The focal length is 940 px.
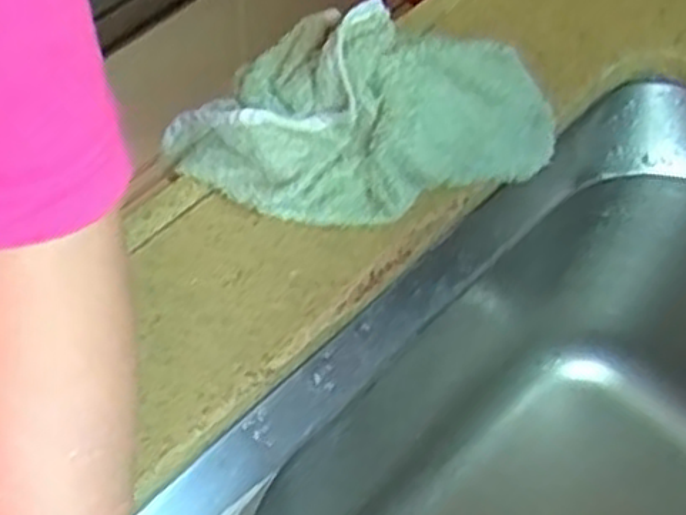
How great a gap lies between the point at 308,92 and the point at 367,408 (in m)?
0.14

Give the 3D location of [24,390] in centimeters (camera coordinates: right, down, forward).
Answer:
(-9.2, 3.8, 26.3)

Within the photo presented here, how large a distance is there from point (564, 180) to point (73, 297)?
29.3cm

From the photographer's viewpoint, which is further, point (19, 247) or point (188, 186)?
point (188, 186)

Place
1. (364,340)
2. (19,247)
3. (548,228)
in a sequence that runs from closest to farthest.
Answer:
(19,247) → (364,340) → (548,228)

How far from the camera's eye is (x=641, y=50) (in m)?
0.51

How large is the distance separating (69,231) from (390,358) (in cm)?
19.3

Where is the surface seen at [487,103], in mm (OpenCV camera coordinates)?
(62, -66, 429)

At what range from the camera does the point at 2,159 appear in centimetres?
24.3

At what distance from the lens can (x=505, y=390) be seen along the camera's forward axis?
61.2 cm

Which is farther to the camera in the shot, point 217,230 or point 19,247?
point 217,230

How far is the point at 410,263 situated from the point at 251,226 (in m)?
0.07

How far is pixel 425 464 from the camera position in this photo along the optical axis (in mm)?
564

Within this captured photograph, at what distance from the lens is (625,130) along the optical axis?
0.51 meters

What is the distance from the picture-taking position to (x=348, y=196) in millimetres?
418

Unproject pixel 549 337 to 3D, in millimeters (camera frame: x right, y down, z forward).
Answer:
(130, 51, 608)

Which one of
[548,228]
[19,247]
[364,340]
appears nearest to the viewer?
[19,247]

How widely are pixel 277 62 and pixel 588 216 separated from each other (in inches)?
7.66

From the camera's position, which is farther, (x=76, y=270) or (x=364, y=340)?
(x=364, y=340)

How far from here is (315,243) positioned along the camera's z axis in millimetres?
417

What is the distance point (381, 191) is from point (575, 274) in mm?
198

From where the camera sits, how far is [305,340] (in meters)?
0.39

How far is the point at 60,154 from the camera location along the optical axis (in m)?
0.25
